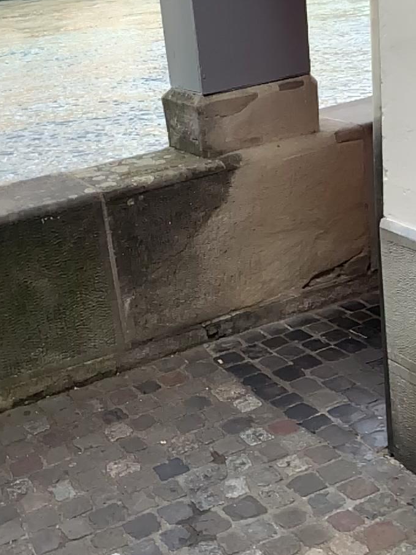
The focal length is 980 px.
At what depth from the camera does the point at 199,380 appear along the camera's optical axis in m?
3.42

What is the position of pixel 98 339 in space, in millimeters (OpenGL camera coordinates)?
(-397, -224, -3529)

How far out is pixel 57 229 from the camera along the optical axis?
3.34m

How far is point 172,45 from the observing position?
3495 millimetres

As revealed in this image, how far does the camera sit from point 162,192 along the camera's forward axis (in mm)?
3500

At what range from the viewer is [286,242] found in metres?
3.79

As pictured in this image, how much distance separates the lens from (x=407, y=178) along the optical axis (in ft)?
8.00

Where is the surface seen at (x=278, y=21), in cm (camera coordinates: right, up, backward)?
(26, 94, -360)

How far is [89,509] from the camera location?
9.13 feet

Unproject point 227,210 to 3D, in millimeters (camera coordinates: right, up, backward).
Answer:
(71, 248, -3628)

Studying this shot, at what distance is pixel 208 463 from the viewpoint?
293 centimetres

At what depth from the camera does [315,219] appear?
3.81m
